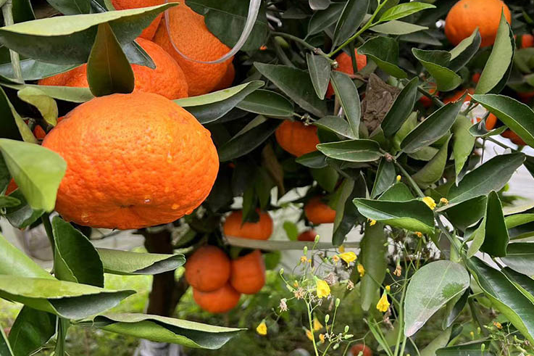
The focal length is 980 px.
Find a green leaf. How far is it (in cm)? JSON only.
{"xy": [167, 329], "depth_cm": 45.9}
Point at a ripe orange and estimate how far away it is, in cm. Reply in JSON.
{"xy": [131, 161], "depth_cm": 45.6}
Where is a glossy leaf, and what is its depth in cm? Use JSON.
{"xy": [432, 291], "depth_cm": 50.9}
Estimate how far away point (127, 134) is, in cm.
45.5
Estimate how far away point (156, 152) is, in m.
0.46
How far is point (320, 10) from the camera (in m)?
0.66
